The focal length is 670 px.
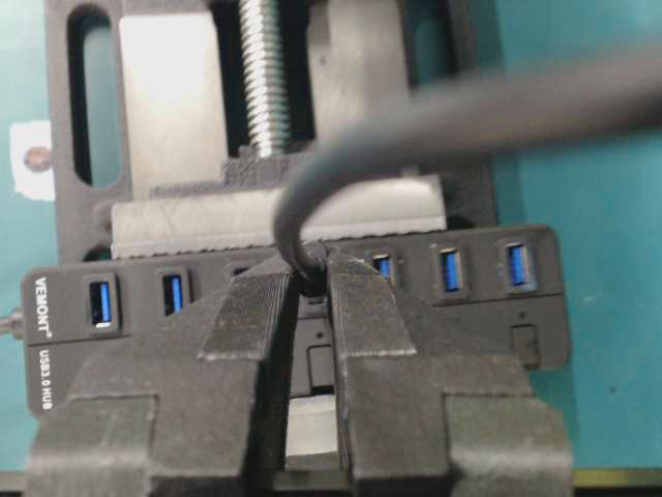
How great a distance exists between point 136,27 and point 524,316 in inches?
6.36

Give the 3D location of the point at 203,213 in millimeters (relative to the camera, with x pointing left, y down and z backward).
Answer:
(37, -13, -202)

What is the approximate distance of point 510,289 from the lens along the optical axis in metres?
0.204

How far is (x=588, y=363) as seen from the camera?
0.850 feet

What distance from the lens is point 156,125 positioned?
22.9 centimetres

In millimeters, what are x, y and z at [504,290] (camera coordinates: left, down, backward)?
(-54, 10, -205)

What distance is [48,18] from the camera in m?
0.251

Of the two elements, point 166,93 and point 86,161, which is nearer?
point 166,93

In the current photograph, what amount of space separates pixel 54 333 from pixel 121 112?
84 mm

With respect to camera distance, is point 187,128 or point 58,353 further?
point 187,128

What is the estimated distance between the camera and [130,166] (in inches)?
8.96

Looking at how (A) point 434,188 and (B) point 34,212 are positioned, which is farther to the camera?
(B) point 34,212

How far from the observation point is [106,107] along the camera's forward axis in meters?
0.259

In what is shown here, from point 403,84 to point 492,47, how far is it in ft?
0.180

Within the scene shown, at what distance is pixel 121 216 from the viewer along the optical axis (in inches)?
7.89

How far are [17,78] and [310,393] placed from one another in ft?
0.544

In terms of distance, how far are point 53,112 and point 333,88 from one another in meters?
0.104

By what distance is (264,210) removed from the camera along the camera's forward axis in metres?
0.204

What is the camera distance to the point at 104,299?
20.0 centimetres

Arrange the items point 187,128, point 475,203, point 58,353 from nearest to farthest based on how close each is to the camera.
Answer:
point 58,353 < point 187,128 < point 475,203

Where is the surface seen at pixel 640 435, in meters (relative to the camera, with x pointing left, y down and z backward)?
(-0.121, 0.069, -0.258)

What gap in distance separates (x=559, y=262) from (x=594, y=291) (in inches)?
2.55

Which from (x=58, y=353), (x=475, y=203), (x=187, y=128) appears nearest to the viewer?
(x=58, y=353)
